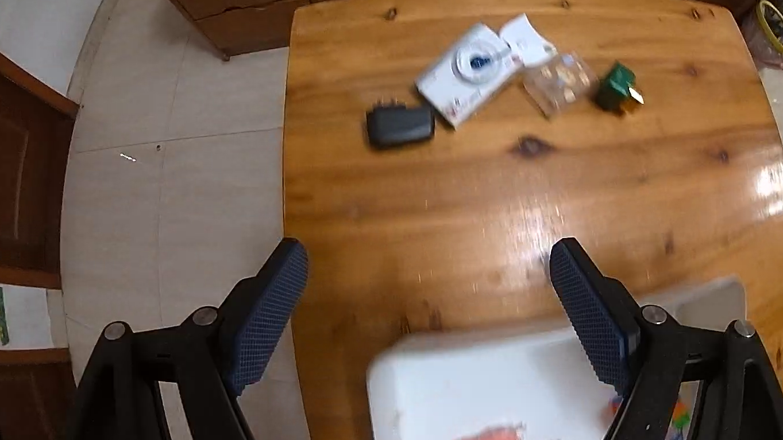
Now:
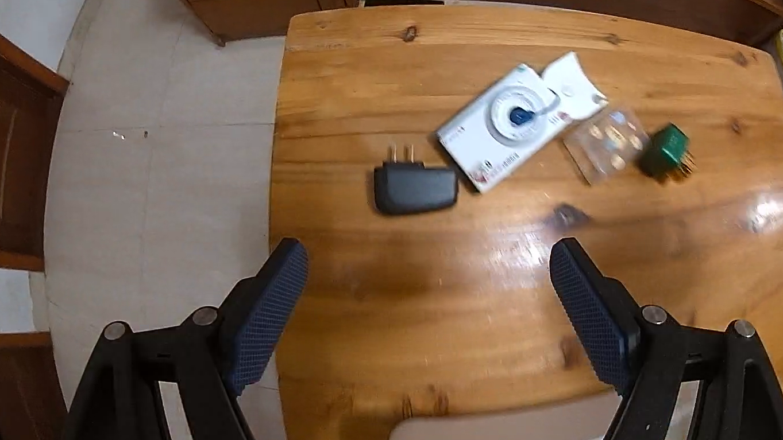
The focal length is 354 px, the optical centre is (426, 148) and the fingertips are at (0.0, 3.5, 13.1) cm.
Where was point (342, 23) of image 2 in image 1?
[336, 11]
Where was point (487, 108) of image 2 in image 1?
[453, 59]
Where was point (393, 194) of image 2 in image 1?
[382, 132]
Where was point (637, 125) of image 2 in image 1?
[584, 66]
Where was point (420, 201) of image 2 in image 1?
[404, 136]
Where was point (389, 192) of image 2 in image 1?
[378, 130]
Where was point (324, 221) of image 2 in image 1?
[326, 161]
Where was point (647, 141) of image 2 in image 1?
[596, 79]
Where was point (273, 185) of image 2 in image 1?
[285, 139]
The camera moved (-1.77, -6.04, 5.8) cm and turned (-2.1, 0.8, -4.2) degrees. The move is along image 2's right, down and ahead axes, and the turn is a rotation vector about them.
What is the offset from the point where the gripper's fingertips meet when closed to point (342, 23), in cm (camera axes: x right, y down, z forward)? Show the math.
Match in image 1: (336, 11)
Lens distortion: too large to triangulate
Depth by eye ≈ 29.7 cm
Right of the camera ≈ -7.5 cm
Down from the camera ≈ -11.2 cm
From the fingertips = (right, down, depth) − fingertips = (-7.5, -11.2, 29.7) − (0.0, 3.5, 13.1) = (-7.5, -14.7, 16.6) cm
If I closed now, would that point be between the fingertips? no
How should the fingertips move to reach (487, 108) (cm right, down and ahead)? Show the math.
Match in image 1: (453, 59)
Lens distortion: small
Without the rotation = (453, 59) rotated by (2.1, -0.8, 4.2) degrees = (455, 47)
Disparity in y = 47 − 108 = -61 px
Pixels from centre = 47 − 148 = -101 px
Depth = (focal length × move down − pixels from centre × move ahead) / disparity = (354 × (-6.04) − (-101) × 5.8) / (-61) = (-2138.16 − (-585.8)) / (-61) = -1552.36 / (-61) = 25.4 cm
Right of the camera = (x − centre x) × depth / focal length = (487 − 426) × 25.4 / 354 = 4.4 cm
Down from the camera = (y − centre y) × depth / focal length = (108 − 148) × 25.4 / 354 = -2.9 cm
From the fingertips = (right, down, depth) − fingertips = (4.4, -2.9, 25.4) − (0.0, 3.5, 13.1) = (4.4, -6.4, 12.3) cm
If I closed now, would that point be between the fingertips? no
